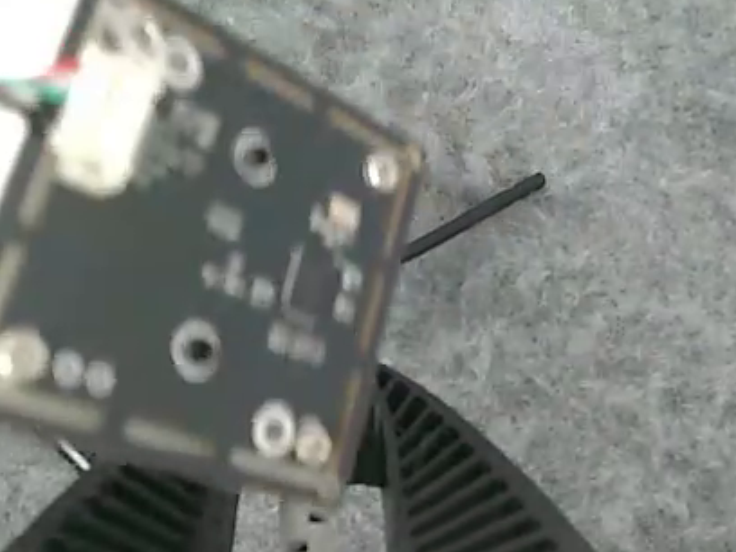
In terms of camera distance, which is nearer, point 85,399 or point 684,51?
point 85,399

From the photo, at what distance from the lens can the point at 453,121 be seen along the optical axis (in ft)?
0.653

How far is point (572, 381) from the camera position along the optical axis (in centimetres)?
19.6

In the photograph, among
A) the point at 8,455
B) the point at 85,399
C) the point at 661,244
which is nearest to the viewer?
the point at 85,399

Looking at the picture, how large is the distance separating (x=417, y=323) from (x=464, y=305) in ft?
0.040

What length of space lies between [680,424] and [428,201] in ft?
0.267

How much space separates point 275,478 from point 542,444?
119 millimetres

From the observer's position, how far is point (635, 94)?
8.09 inches

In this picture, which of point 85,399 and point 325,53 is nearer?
point 85,399

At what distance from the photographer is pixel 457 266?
195 mm

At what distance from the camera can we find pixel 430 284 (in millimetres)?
194

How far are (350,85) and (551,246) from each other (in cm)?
6.3

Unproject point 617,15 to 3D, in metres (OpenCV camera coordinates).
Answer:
(0.064, -0.067, 0.207)

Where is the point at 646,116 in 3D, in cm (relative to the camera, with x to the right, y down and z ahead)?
(7.1, -4.1, 20.5)

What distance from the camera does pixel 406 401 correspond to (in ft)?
0.390

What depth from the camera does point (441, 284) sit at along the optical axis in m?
0.194

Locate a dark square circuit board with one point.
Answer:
[213,267]

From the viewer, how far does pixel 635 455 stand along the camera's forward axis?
19.6cm
